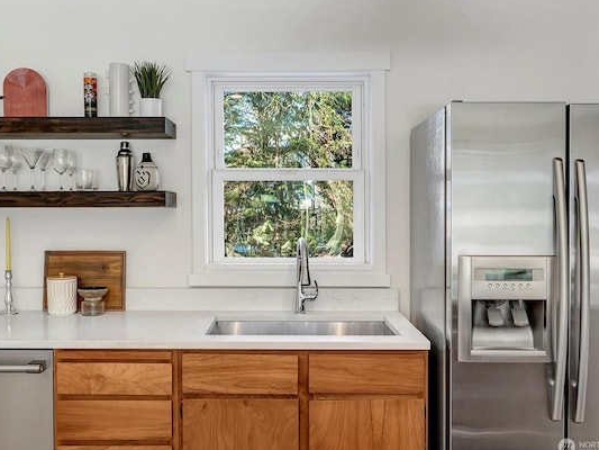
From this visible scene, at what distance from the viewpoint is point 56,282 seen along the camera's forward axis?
2640mm

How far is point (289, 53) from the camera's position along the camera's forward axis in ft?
9.11

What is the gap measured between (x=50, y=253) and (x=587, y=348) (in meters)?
2.41

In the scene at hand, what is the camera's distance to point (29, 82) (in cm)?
266

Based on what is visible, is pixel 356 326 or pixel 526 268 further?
pixel 356 326

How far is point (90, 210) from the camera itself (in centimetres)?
279

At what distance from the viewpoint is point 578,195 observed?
6.81 ft

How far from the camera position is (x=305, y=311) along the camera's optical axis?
9.01 feet

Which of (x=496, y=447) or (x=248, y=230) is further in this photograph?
(x=248, y=230)

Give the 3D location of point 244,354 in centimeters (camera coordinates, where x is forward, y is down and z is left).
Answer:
(215, 50, 21)

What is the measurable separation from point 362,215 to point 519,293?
39.7 inches

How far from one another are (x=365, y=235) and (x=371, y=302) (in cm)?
34

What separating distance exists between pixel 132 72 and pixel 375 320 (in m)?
1.69

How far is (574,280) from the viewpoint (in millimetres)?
2086

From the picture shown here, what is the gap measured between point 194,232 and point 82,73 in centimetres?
97

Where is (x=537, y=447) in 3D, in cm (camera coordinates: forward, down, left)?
(211, 82, -88)

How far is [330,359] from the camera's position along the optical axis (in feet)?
7.09

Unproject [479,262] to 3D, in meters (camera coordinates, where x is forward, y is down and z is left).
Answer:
(2.06, 0.14, -0.65)

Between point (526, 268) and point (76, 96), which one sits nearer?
point (526, 268)

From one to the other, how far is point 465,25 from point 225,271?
1.71 metres

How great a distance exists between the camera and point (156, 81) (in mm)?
2704
